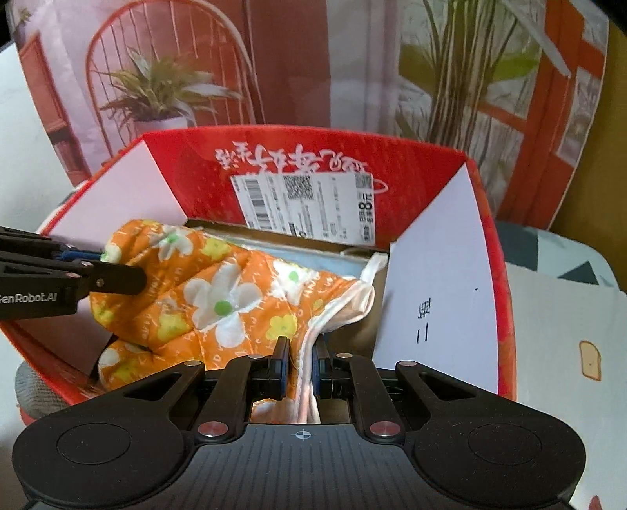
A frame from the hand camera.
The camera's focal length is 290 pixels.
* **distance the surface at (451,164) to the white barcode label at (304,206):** 12.9cm
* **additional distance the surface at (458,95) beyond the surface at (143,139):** 4.5cm
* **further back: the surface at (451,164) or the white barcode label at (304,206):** the white barcode label at (304,206)
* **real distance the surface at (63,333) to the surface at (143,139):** 19.7cm
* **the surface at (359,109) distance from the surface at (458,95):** 14.1cm
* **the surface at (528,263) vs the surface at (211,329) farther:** the surface at (528,263)
